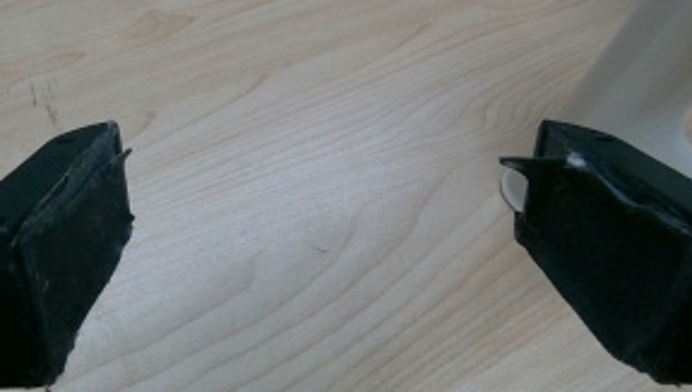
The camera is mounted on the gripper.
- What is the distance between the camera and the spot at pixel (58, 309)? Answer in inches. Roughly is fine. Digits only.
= 3
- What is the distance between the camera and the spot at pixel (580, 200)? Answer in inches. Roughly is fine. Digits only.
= 4
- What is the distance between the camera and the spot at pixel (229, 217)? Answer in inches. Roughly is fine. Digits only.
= 9
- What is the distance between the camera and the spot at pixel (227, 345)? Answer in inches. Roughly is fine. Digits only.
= 8
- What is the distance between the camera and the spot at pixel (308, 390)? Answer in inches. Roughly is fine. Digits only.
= 8
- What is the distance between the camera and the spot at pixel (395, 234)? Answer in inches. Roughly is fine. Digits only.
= 10
